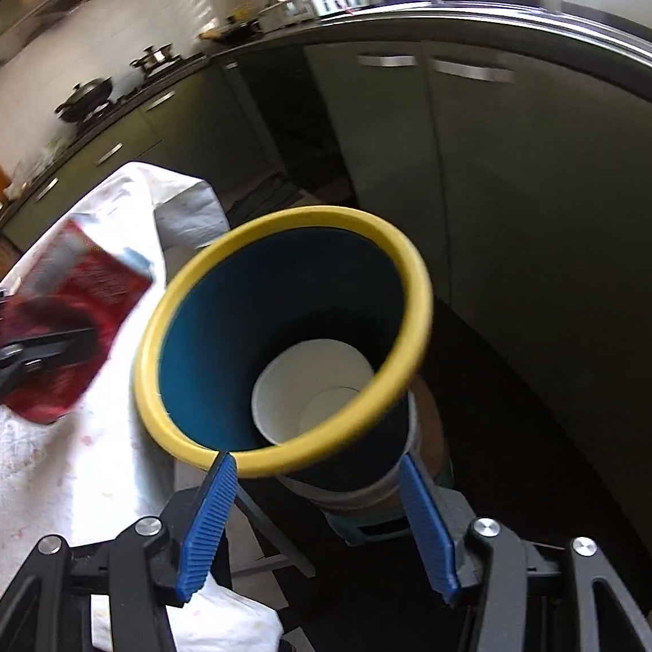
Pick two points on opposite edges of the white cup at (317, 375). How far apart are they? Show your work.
Physical span ≈ 13.2 cm
Edges: (254, 421), (355, 349)
Span in pixels = √((355 - 254)² + (421 - 349)²) = 124 px
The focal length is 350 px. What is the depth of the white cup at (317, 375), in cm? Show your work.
Distance from the camera = focal length × physical span / span in pixels = 350 × 13.2 / 124 = 37.3 cm
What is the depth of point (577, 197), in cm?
29.1
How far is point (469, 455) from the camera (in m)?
0.728
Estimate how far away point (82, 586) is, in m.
0.058
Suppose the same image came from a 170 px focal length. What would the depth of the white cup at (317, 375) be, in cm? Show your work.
Distance from the camera = focal length × physical span / span in pixels = 170 × 13.2 / 124 = 18.1 cm
